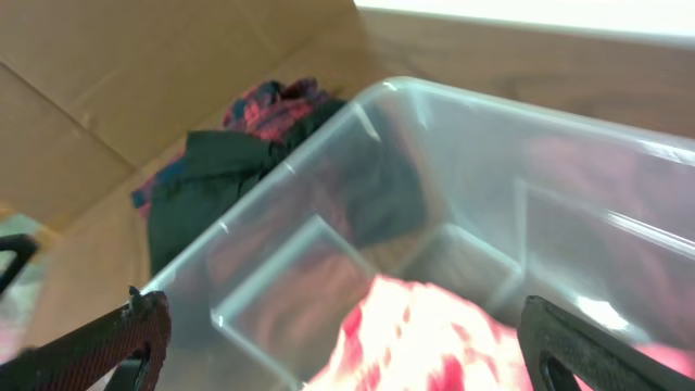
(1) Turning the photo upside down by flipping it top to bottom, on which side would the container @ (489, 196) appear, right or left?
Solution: right
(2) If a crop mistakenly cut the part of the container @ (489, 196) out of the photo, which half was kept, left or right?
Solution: left
